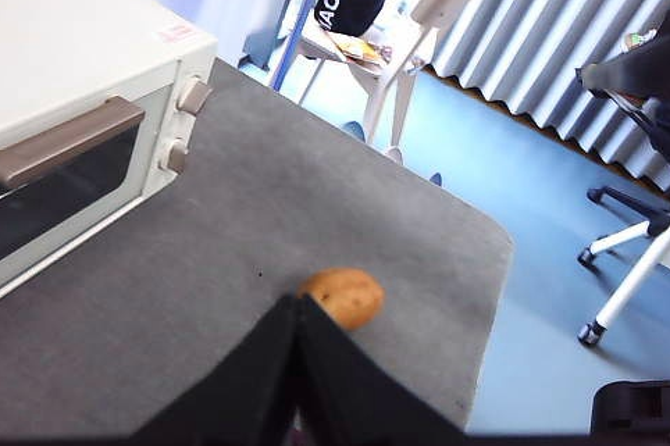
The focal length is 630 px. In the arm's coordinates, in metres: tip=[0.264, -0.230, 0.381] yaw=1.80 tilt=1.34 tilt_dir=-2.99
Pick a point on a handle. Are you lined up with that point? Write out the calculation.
Handle: at (21, 163)
Where the gripper would land if lowered straight down: below the image
Gap right in the image ≈ -0.128 m
Gap up in the image ≈ 0.249 m
Image right, in the arm's axes = (cos(yaw), sin(yaw)) = (cos(1.80), sin(1.80)) = (-0.227, 0.974)
Image up, in the arm's axes = (-sin(yaw), cos(yaw)) = (-0.974, -0.227)
Move = gap right · image right + gap up · image up = -0.128 · (-0.227, 0.974) + 0.249 · (-0.974, -0.227) = (-0.213, -0.181) m
Target = tip + move = (0.264, -0.230) + (-0.213, -0.181) = (0.051, -0.411) m
Length of the move = √((-0.213)² + (-0.181)²) = 0.280 m
Lined up (within 0.02 m)? 0.280 ≥ 0.02, so no
